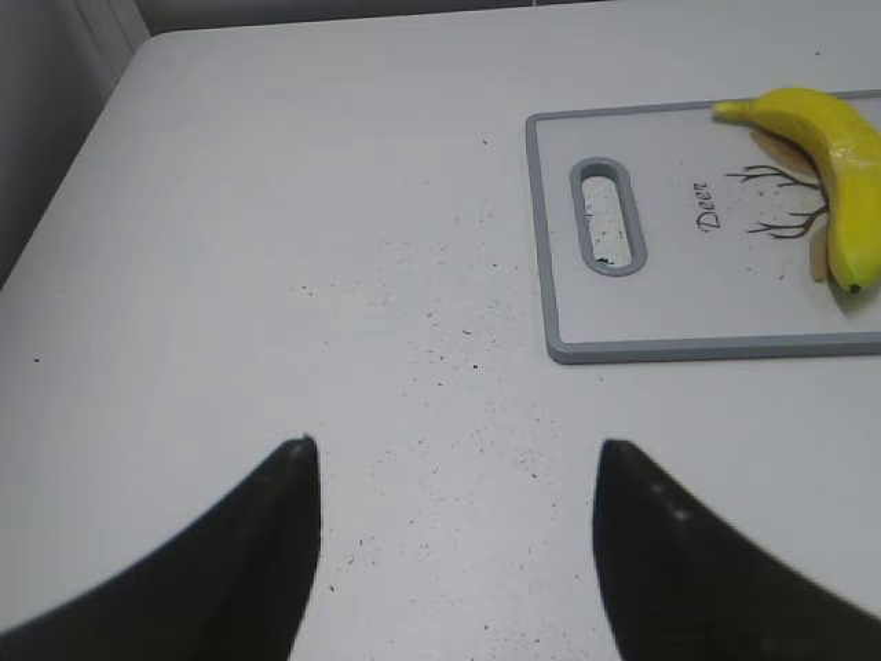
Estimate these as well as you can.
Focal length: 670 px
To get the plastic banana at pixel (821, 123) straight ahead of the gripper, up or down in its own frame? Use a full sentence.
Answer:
In the end effector's frame, pointing straight at the plastic banana at pixel (821, 123) requires the gripper to move up.
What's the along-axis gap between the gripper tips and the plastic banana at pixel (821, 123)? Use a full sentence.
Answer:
Along where the gripper points, the separation between its tips and the plastic banana at pixel (821, 123) is 35.7 cm.
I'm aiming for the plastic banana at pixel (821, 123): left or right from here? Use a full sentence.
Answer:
From the hand's current position, the plastic banana at pixel (821, 123) is to the right.
